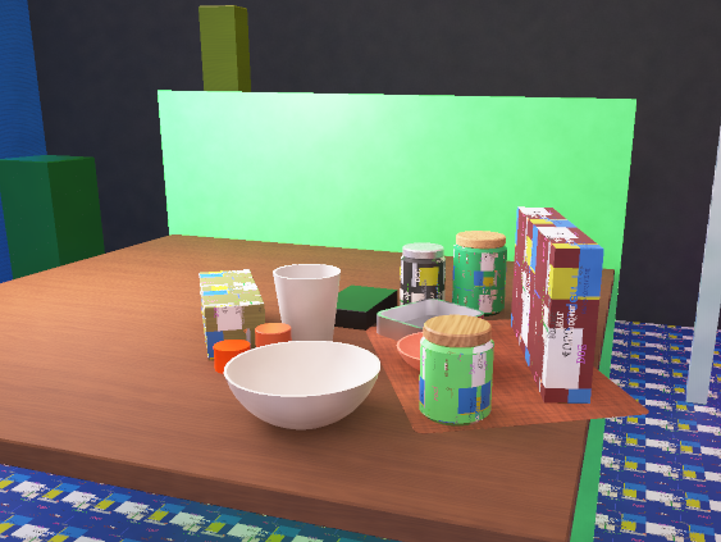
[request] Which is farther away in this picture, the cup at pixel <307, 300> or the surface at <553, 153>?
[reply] surface at <553, 153>
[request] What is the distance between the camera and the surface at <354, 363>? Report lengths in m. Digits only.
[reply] 0.830
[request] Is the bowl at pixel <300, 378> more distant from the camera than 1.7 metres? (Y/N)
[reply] N
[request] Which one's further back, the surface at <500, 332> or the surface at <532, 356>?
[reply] surface at <500, 332>
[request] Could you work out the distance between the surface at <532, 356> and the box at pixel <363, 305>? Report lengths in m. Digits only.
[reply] 0.301
